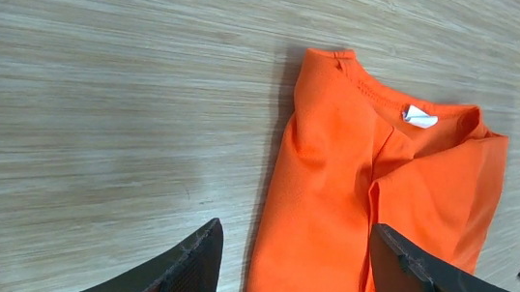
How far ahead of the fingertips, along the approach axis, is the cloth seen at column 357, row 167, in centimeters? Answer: Depth-wise, along the approach, the cloth seen at column 357, row 167 lies in front of the fingers by 8.2 cm.
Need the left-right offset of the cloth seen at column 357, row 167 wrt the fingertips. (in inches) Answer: Measured sideways from the fingers, the position of the cloth seen at column 357, row 167 is 1.4 in right.
